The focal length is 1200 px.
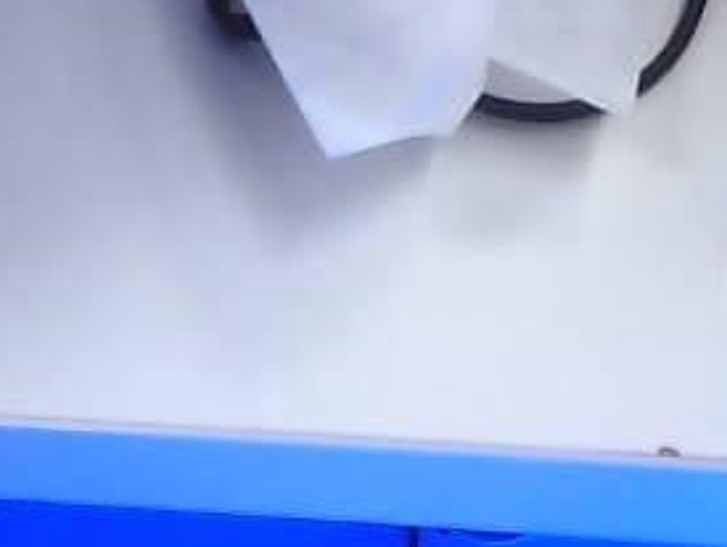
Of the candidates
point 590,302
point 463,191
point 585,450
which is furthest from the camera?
point 463,191

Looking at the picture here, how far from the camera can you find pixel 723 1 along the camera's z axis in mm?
265

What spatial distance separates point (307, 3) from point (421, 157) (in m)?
0.042

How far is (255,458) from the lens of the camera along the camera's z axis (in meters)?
0.207

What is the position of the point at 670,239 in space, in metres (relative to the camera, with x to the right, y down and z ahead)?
(0.057, -0.006, 0.220)

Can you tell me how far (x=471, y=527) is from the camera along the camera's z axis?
0.680 ft

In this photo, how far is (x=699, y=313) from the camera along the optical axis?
0.681 ft

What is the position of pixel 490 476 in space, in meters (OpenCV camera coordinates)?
(0.021, 0.034, 0.199)

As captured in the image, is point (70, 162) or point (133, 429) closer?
point (133, 429)

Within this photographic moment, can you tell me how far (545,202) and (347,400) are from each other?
5.8cm

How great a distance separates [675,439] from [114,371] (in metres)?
0.099

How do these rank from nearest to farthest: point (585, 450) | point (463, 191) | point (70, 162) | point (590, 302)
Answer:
1. point (585, 450)
2. point (590, 302)
3. point (463, 191)
4. point (70, 162)

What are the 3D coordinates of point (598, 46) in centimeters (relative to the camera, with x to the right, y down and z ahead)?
(4.5, -4.4, 22.8)

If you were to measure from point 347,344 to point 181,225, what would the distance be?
47mm

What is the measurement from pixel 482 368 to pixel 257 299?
0.045m

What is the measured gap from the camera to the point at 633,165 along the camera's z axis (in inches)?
9.22

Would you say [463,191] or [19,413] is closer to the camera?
[19,413]

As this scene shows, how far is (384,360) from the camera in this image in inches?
8.29

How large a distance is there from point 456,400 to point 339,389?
0.067ft

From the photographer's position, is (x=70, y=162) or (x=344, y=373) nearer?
(x=344, y=373)

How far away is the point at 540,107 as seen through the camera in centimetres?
24.2

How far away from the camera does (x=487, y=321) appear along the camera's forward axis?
0.700ft

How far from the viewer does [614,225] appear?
224 mm
